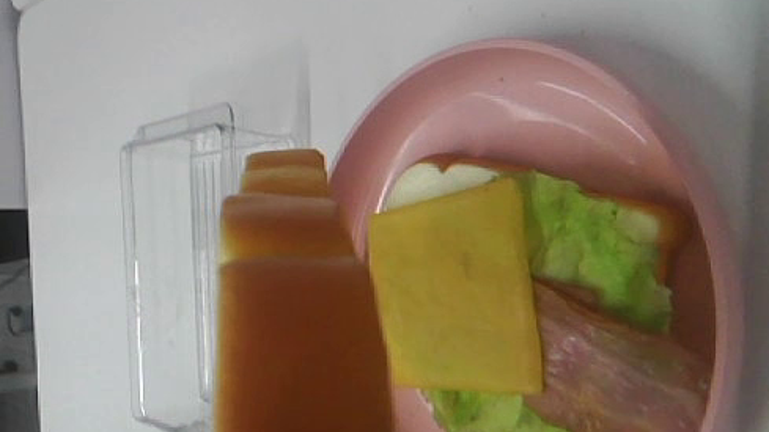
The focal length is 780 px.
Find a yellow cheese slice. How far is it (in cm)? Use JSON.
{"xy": [450, 258], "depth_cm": 31.7}
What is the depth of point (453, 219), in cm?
31.5
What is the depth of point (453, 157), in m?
0.340
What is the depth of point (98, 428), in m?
0.720
